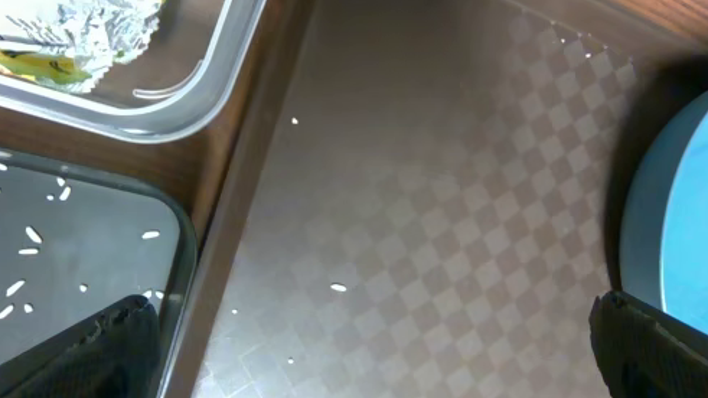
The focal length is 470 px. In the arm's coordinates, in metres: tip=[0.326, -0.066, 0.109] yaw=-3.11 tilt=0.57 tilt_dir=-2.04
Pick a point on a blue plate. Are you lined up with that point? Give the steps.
Blue plate: pixel (705, 261)
Where the gripper would land: (290, 239)
Gap right in the image: about 0.238 m
Gap up in the image: about -0.020 m
Image right, in the arm's axes = (cos(yaw), sin(yaw)) = (cos(-3.11), sin(-3.11)) = (-1.000, -0.032)
Image up, in the arm's axes = (-sin(yaw), cos(yaw)) = (0.032, -1.000)
Move = gap right * image right + gap up * image up = 0.238 * (-1.000, -0.032) + (-0.020) * (0.032, -1.000) = (-0.239, 0.012) m
Target = tip + move = (0.326, -0.066) + (-0.239, 0.012) = (0.087, -0.054) m
Distance to move = sqrt((-0.239)^2 + 0.012^2) = 0.239 m
Lined up (within 0.02 m)? 0.239 >= 0.02, so no
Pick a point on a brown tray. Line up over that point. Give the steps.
Brown tray: pixel (469, 97)
Where the gripper would land: (290, 239)
Gap right in the image: about 0.086 m
Gap up in the image: about 0.067 m
Image right, in the arm's axes = (cos(yaw), sin(yaw)) = (cos(-3.11), sin(-3.11)) = (-1.000, -0.032)
Image up, in the arm's axes = (-sin(yaw), cos(yaw)) = (0.032, -1.000)
Move = gap right * image right + gap up * image up = 0.086 * (-1.000, -0.032) + 0.067 * (0.032, -1.000) = (-0.084, -0.070) m
Target = tip + move = (0.326, -0.066) + (-0.084, -0.070) = (0.242, -0.136) m
Distance to move = sqrt((-0.084)^2 + (-0.070)^2) = 0.109 m
Lined up already (within 0.02 m)? 0.109 >= 0.02, so no
